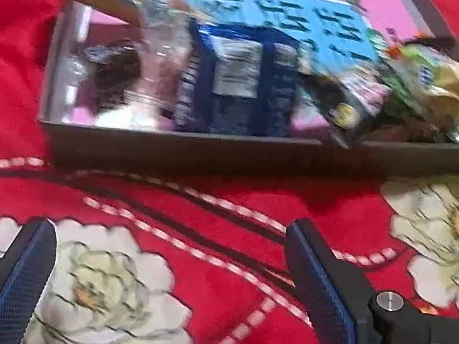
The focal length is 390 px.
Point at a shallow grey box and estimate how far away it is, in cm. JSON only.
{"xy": [75, 146], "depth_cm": 17.3}
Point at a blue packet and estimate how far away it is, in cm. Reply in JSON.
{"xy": [238, 84], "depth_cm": 17.5}
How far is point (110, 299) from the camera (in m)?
0.15
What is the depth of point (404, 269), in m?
0.17
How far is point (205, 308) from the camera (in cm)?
15.4
